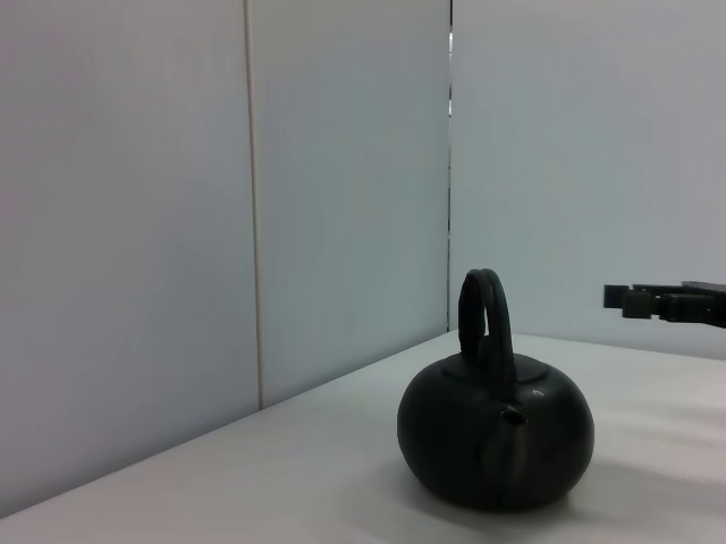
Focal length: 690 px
Comparing the spot at (x=342, y=433) with the teapot at pixel (x=495, y=428), the nearer to the camera is the teapot at pixel (x=495, y=428).
The spot at (x=222, y=206) appears at a camera distance of 618 millimetres.
The estimated depth of the spot at (x=613, y=477) from the camera is 511 millimetres.
The distance from the camera to the spot at (x=231, y=73) comes out to 615 millimetres.
The camera is separated from the spot at (x=599, y=189) by 875 millimetres.
The spot at (x=365, y=268) lies at roughly 816 millimetres from the camera.
From the lens, the spot at (x=429, y=33) is about 895 millimetres away.
